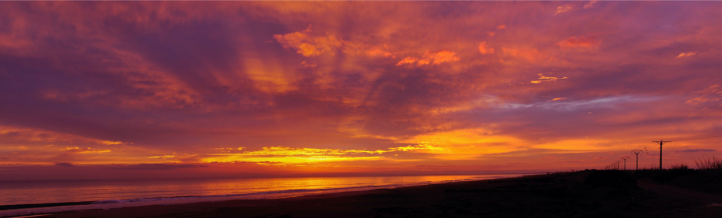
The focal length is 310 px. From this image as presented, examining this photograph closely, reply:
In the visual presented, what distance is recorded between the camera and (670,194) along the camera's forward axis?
20750 millimetres

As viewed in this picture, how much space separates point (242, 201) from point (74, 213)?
40.2 feet

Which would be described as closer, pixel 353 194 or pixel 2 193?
pixel 353 194

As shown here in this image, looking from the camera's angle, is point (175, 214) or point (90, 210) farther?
point (90, 210)

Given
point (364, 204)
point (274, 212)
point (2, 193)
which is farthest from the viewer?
point (2, 193)

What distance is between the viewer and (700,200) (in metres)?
17.5

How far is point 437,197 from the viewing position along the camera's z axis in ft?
87.3

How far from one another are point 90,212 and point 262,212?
13904 mm

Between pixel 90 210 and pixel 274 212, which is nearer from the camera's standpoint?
pixel 274 212

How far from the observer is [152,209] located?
23906 millimetres

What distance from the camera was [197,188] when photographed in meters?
73.6

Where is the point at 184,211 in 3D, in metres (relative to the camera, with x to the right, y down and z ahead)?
(-12.63, 7.36, 22.08)

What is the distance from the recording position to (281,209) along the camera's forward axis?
21906 millimetres

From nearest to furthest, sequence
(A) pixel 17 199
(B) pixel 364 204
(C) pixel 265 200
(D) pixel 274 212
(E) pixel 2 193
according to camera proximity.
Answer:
(D) pixel 274 212 → (B) pixel 364 204 → (C) pixel 265 200 → (A) pixel 17 199 → (E) pixel 2 193

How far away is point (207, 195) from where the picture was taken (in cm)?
4541

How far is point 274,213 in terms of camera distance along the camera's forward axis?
759 inches

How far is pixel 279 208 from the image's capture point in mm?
22234

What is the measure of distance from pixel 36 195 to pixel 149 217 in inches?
2187

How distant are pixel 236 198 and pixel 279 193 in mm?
8605

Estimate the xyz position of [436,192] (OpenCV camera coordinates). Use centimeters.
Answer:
(801, 885, 3266)

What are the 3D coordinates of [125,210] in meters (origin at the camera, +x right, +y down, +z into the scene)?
(-18.37, 7.88, 24.00)

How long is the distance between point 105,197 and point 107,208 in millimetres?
27022

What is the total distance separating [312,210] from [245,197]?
67.5 ft
